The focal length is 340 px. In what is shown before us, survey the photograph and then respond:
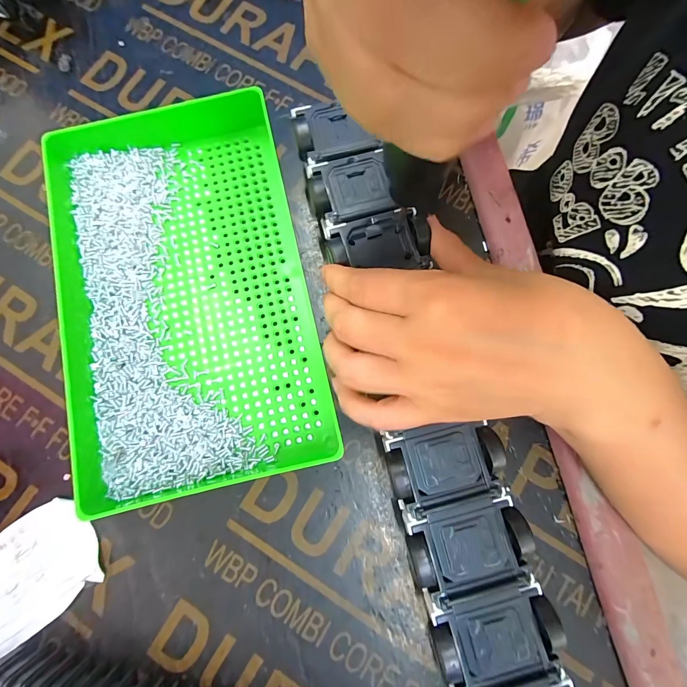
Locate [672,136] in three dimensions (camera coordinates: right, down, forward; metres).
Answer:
(0.156, -0.098, 0.160)

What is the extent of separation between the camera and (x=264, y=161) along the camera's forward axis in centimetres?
24.8

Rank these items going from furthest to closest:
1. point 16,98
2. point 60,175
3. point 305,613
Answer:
point 16,98 > point 60,175 > point 305,613

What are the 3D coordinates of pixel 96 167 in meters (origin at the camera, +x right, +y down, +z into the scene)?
(-0.172, -0.122, 0.236)

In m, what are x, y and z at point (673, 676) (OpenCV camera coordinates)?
(0.186, 0.187, 0.191)

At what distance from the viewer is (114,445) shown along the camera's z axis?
20.2 centimetres

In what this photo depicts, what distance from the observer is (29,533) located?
8.28 inches

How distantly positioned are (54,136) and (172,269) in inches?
4.37

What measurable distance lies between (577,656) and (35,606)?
12.72 inches

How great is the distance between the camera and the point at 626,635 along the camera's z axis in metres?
0.193

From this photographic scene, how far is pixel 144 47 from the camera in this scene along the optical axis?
0.277 meters

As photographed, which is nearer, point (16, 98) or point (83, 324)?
point (83, 324)

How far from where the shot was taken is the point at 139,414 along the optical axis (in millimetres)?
209

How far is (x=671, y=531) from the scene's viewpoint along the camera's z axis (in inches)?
7.46

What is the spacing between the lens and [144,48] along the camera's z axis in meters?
0.278

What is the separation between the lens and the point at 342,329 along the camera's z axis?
16.5 centimetres

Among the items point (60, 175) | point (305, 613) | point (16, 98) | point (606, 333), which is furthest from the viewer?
point (16, 98)

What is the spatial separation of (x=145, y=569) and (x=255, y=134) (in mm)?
302

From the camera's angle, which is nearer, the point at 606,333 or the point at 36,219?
the point at 606,333

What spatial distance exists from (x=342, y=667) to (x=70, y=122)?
431mm

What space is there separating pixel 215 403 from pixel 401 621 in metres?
0.173

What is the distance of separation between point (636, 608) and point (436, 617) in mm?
125

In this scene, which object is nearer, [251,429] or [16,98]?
[251,429]
